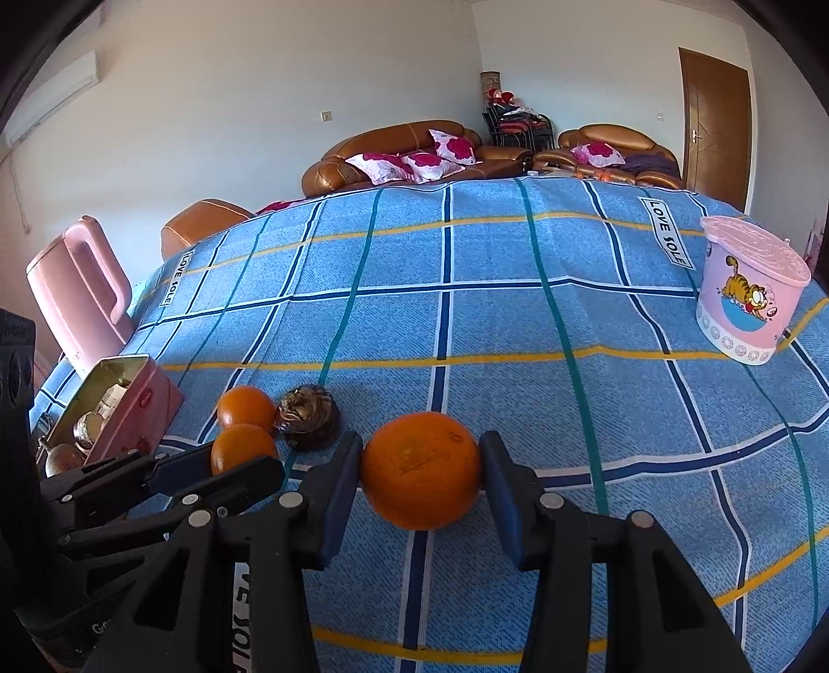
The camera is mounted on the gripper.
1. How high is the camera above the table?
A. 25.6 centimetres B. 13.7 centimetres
B.
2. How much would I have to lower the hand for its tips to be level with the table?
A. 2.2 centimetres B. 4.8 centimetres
A.
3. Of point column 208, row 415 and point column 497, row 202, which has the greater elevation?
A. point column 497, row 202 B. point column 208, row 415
A.
